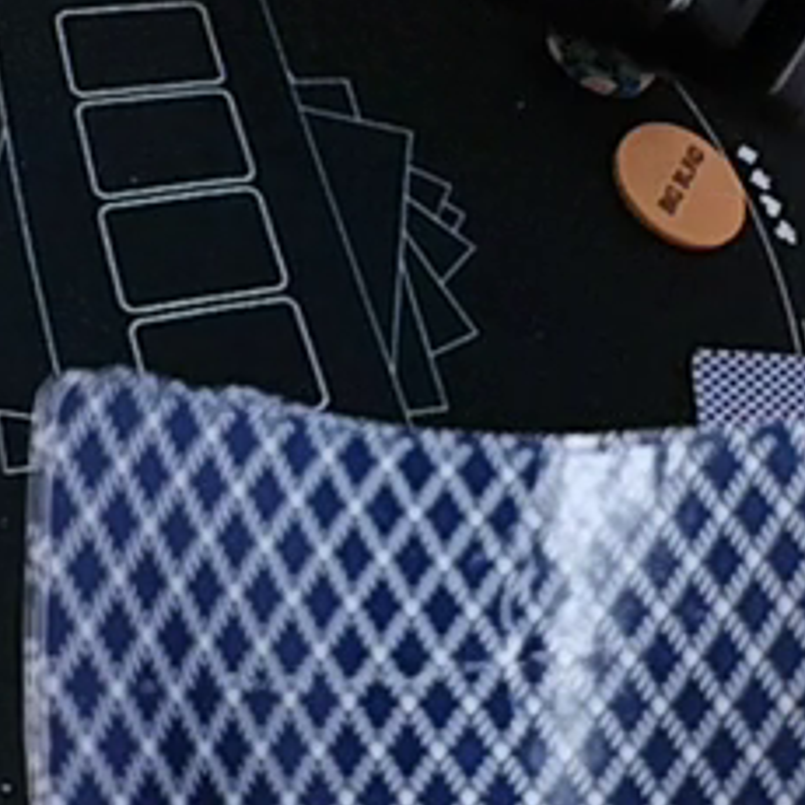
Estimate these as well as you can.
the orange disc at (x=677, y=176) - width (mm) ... 47
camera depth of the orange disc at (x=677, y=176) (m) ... 0.377
